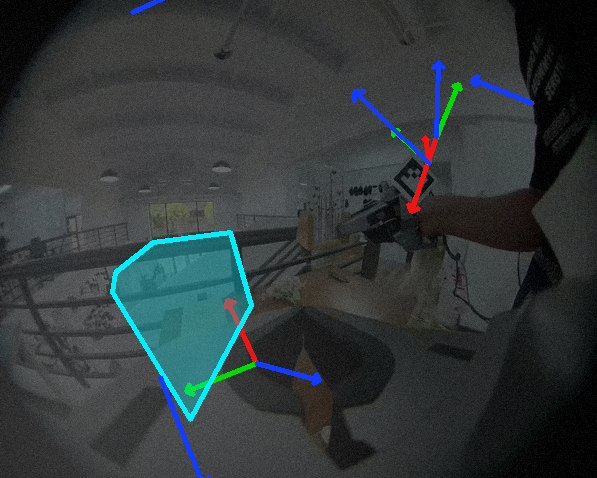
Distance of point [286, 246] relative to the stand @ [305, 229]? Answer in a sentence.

A straight line from the stand @ [305, 229] to point [286, 246] would be 230 centimeters long.

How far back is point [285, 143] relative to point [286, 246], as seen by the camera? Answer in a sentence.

Behind point [286, 246], at a greater camera distance, sits point [285, 143], by 40 centimeters.

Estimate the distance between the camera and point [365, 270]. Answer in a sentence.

From the viewpoint of this photo, point [365, 270] is 166 centimeters away.

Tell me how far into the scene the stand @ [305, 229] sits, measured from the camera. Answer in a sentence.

The camera's distance to the stand @ [305, 229] comes out to 24 centimeters.

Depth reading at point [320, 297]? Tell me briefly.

The camera sees point [320, 297] at a depth of 62 centimeters.

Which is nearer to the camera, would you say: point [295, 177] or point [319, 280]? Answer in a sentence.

In the comparison between point [295, 177] and point [319, 280], the closer to the camera is point [319, 280].

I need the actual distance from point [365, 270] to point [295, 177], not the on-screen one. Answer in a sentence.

In the real scene, point [365, 270] and point [295, 177] are separated by 287 centimeters, point to point.

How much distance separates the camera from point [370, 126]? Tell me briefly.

The camera sees point [370, 126] at a depth of 143 centimeters.

